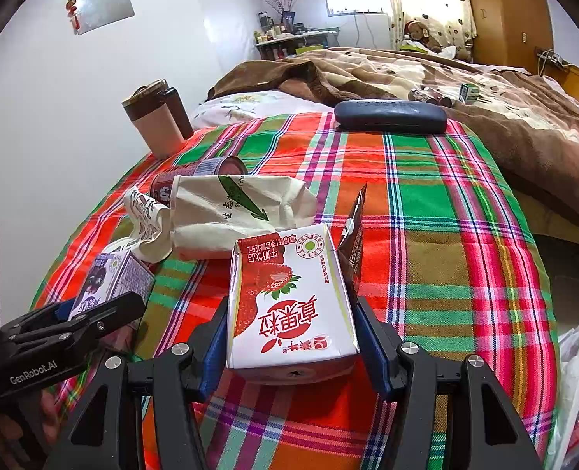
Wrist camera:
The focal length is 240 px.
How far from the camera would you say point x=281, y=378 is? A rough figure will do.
9 cm, roughly.

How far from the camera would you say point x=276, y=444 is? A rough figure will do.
8 cm, roughly.

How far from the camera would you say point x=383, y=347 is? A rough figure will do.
7 cm, roughly.

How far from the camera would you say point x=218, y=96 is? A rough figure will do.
72 cm, roughly.

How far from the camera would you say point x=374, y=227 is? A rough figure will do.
16 cm, roughly.

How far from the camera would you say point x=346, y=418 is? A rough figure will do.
9 cm, roughly.

